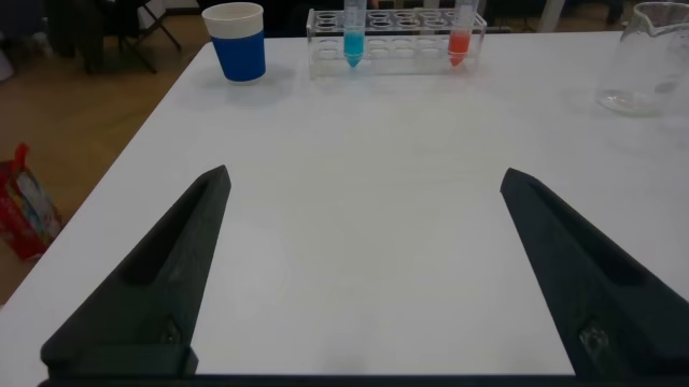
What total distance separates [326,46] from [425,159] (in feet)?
1.021

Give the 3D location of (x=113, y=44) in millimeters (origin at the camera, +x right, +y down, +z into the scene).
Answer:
(-1665, -1096, 2549)

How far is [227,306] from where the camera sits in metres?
0.245

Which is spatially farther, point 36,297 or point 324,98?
point 324,98

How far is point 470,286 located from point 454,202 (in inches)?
3.37

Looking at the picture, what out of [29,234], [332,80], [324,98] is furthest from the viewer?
[29,234]

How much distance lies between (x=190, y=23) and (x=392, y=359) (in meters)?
3.340

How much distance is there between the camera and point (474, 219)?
0.982 ft

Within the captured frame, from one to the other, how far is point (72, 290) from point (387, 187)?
267 mm

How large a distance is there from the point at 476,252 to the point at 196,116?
0.353m

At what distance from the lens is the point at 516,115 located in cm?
41.9

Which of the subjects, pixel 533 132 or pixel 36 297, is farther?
pixel 533 132

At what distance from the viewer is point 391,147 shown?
376 mm

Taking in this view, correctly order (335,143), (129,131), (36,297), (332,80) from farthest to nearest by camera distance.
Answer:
1. (129,131)
2. (332,80)
3. (335,143)
4. (36,297)

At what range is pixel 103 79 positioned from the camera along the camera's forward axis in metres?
2.131

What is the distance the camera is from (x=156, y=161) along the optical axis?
365mm

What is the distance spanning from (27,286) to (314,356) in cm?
22.6

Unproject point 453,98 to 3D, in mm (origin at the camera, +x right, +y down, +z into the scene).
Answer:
(150, -122, 450)

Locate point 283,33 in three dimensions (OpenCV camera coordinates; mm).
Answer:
(-123, -358, 782)

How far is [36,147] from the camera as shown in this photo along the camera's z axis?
162.3 cm

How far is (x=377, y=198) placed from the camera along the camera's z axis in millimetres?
320

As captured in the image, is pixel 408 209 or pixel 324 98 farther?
pixel 324 98

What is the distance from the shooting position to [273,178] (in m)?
0.342
